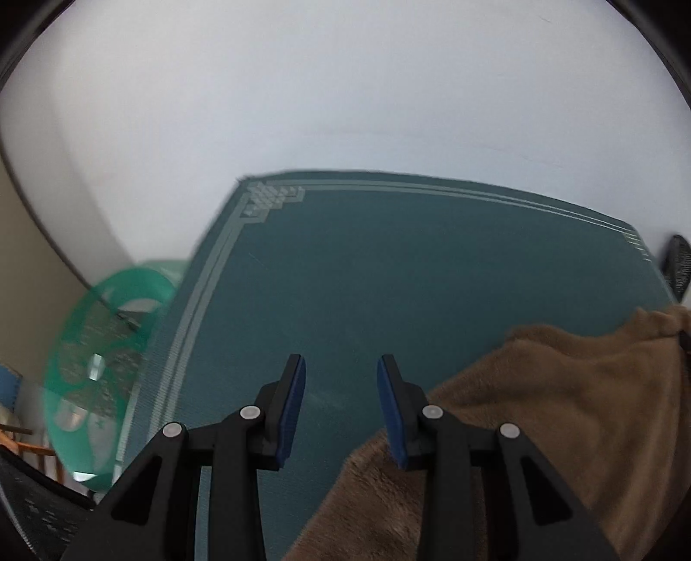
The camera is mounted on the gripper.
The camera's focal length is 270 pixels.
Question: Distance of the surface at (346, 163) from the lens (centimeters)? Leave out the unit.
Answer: 36.5

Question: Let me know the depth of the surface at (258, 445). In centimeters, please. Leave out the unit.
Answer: 6.7

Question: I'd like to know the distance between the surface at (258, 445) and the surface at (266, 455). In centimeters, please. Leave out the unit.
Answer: 0.5

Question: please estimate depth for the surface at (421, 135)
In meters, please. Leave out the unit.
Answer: 0.317

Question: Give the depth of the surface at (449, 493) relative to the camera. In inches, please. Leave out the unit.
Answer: 1.8

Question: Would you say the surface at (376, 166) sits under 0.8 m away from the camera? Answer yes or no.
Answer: Yes.

